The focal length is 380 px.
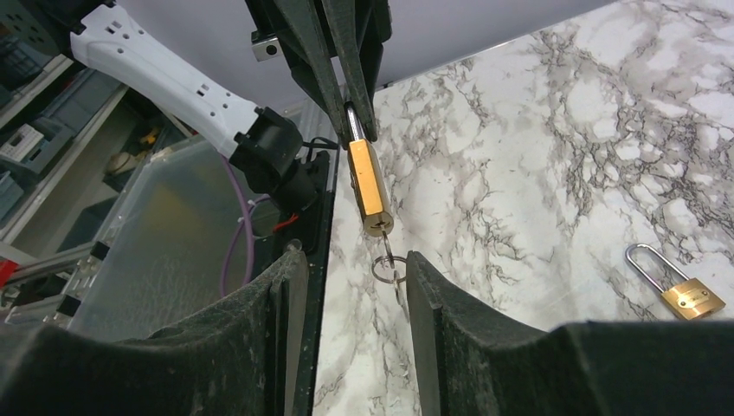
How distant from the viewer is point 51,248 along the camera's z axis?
80.92 inches

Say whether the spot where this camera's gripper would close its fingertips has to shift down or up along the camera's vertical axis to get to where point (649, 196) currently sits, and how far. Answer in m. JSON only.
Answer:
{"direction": "up", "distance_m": 0.032}

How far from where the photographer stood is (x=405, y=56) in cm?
69.0

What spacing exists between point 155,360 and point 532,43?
2.161 ft

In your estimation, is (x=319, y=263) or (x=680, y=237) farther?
(x=319, y=263)

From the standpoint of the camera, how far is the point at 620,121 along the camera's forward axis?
42.2 centimetres

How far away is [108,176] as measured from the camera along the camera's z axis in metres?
2.462

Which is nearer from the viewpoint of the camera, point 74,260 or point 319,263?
point 319,263

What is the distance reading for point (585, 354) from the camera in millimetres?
32

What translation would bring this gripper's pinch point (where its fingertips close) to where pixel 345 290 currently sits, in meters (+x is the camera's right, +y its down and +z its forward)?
(-0.022, 0.076, 0.293)

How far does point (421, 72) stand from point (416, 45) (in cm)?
5.1

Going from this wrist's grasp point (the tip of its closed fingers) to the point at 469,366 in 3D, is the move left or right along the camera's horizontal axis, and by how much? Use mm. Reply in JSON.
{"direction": "right", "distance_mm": 19}

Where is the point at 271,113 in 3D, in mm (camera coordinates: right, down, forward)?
(-121, -120, 466)

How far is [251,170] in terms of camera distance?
47.2cm

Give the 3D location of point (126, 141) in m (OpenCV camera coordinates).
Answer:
(-1.728, -0.488, 2.657)

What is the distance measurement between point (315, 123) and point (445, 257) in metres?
0.401

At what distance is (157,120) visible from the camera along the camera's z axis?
279.2cm

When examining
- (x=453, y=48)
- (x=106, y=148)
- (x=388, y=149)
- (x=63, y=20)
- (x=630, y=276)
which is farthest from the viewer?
(x=106, y=148)

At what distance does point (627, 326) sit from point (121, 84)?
2.860m

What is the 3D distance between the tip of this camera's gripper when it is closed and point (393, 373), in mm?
253

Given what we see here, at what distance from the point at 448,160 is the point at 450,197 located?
0.063 m

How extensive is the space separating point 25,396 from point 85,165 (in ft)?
9.636

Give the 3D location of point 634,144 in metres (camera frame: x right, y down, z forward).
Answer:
(0.284, -0.070, 0.398)

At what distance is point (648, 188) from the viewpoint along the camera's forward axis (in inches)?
14.30

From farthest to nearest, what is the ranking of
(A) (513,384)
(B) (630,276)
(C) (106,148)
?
(C) (106,148) > (B) (630,276) > (A) (513,384)

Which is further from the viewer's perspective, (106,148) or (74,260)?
(106,148)

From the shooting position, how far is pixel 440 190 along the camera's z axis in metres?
0.474
